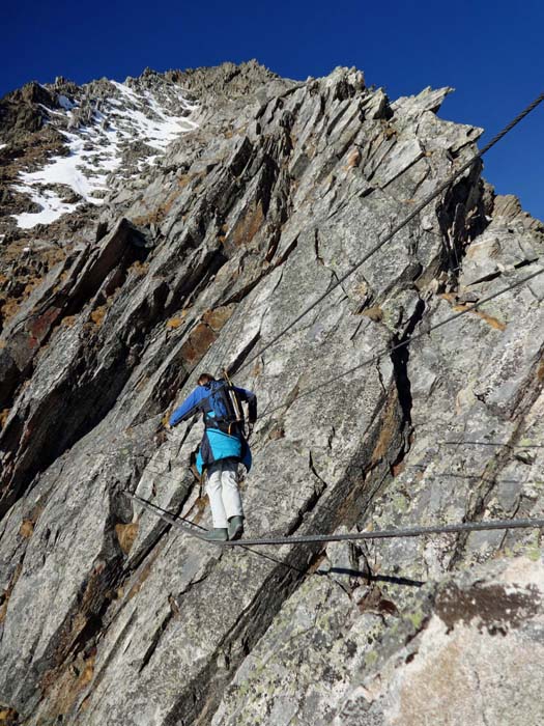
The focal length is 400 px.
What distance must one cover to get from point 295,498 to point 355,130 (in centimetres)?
1713

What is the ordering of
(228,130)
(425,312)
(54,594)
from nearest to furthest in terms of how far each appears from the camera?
1. (54,594)
2. (425,312)
3. (228,130)

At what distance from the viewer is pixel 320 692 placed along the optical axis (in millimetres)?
7547

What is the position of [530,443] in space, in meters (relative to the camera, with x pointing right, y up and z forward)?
(6.13, -1.91, 9.53)

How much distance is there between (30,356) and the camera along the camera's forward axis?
15.2m

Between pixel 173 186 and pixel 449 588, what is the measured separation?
78.6 feet

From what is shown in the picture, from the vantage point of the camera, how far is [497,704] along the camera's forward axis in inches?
109

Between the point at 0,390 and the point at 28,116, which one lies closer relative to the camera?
the point at 0,390

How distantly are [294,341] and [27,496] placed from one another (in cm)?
1052

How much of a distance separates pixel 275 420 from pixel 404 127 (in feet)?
51.0

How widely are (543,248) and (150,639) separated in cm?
1711

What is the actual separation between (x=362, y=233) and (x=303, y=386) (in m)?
6.56

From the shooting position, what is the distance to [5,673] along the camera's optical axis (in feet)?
33.5

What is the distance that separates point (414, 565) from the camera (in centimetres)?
864

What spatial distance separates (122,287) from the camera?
16.6 metres

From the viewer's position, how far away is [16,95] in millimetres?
79562

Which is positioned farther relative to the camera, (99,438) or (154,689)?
(99,438)

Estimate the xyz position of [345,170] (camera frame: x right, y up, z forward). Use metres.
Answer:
(3.20, 8.35, 17.44)

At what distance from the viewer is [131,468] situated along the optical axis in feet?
39.8

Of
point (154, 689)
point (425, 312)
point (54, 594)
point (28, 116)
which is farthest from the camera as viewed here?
point (28, 116)

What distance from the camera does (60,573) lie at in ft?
36.0

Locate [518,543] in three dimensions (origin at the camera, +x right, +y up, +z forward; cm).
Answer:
(497, -365, 809)

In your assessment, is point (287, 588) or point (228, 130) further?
point (228, 130)
